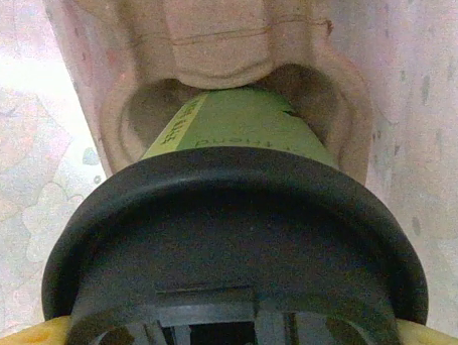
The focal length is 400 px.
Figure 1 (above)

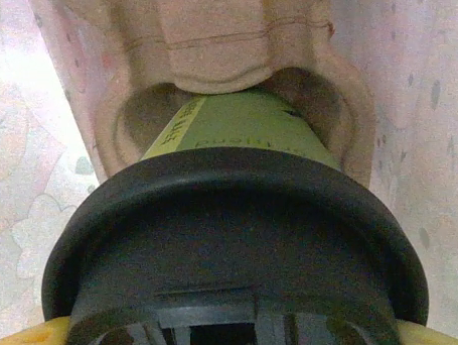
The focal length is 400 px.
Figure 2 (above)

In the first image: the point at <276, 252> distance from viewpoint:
6.5 centimetres
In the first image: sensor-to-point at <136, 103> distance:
15.8 centimetres
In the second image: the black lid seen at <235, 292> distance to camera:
6.1 centimetres
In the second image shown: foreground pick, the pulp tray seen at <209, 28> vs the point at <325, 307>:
The point at <325, 307>
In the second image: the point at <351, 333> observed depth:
6.9 centimetres
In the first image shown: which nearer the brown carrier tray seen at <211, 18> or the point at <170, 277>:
The point at <170, 277>
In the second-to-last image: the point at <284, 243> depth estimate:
6.7 centimetres
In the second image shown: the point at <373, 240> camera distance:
7.9 centimetres
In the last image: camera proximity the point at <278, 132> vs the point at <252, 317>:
The point at <252, 317>
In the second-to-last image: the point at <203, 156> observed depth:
7.3 centimetres
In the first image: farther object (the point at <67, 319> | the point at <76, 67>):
The point at <76, 67>
